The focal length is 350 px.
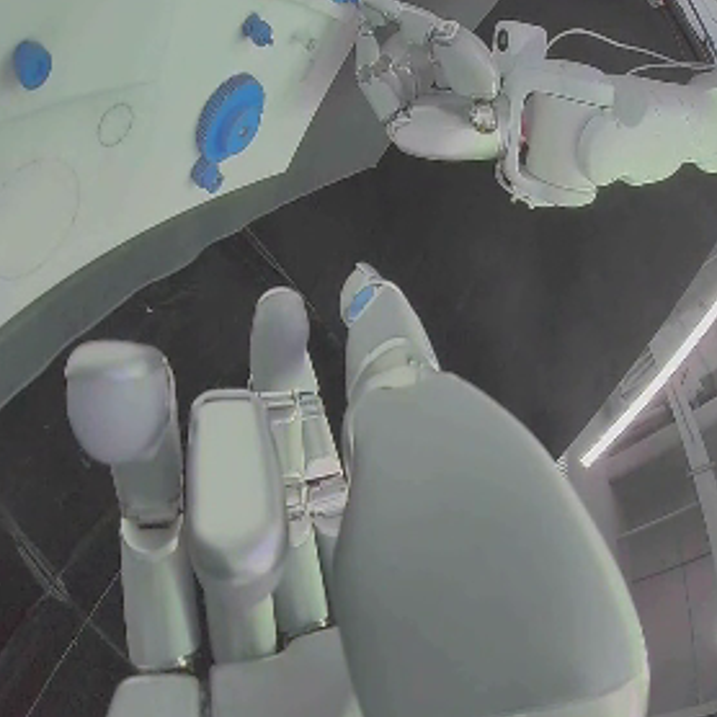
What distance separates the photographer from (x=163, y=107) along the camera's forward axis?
185mm

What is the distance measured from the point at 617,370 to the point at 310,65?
1.297 meters

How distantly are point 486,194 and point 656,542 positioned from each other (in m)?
2.588

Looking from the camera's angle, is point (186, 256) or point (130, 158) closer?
point (130, 158)

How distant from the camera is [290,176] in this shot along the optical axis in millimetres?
448

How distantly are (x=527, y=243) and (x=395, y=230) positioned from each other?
425 mm

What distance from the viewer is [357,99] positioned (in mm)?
437

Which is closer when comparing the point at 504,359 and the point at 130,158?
the point at 130,158

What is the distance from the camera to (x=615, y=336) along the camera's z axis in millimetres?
1051

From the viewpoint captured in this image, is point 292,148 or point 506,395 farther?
point 506,395

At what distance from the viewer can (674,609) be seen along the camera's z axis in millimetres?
1617

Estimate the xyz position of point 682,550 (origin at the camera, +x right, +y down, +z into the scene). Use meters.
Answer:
(2.445, 1.095, 1.723)

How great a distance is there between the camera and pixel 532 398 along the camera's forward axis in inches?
44.49

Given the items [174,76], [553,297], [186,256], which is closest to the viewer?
[174,76]

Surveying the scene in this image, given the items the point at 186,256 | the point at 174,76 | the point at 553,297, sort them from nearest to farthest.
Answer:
the point at 174,76, the point at 186,256, the point at 553,297

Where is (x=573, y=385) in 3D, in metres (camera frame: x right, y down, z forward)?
(0.775, 0.062, 1.103)

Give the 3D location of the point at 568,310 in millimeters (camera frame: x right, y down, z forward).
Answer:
(713, -148, 1055)

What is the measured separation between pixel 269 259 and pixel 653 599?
3.116m

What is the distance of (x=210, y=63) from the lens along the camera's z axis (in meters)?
0.192

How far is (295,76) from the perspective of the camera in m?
0.286

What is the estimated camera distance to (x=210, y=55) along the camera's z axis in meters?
0.188

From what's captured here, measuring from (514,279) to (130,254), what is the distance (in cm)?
106.7

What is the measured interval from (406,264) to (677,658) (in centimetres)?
294.2
